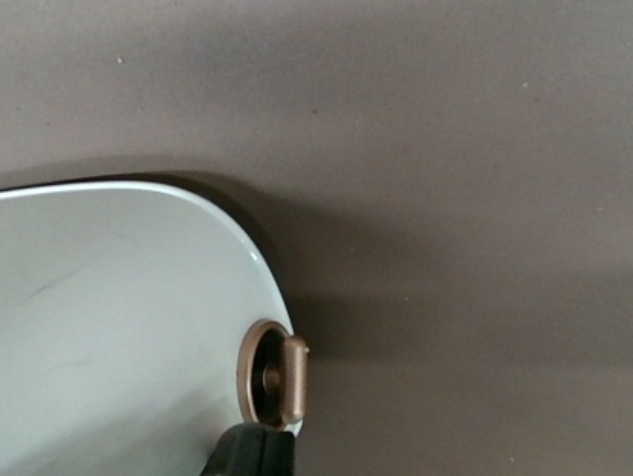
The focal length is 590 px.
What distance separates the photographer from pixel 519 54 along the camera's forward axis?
177mm

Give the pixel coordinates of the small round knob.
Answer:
[280,377]

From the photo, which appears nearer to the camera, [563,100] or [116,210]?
[563,100]

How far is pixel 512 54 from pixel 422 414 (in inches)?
5.74

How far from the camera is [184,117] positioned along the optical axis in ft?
0.721

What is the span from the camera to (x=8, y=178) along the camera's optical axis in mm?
259

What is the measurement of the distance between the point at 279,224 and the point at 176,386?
8.5 centimetres

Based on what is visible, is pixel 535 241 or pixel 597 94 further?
pixel 535 241

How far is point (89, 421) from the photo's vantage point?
0.445 feet

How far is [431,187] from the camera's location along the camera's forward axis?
203mm

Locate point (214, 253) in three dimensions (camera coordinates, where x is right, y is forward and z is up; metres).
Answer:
(-0.035, 0.200, -0.005)

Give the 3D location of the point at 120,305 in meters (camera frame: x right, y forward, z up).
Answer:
(-0.055, 0.162, -0.019)

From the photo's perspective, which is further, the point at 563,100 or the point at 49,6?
the point at 49,6

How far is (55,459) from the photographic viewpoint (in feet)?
0.416

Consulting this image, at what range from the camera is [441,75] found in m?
0.186

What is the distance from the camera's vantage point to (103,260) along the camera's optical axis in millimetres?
175

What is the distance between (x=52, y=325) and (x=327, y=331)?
0.119 m

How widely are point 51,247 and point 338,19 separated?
0.115 m
